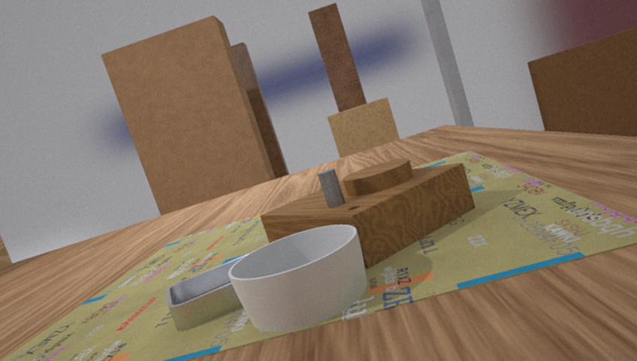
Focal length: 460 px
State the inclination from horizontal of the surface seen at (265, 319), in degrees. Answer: 81°
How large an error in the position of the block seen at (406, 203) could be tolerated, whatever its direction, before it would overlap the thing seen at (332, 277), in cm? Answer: 0.4 centimetres
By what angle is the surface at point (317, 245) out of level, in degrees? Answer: 85°
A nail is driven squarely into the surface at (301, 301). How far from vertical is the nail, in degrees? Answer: 83°
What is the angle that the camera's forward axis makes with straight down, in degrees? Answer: 83°
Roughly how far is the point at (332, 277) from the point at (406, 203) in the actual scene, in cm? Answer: 8.4 centimetres
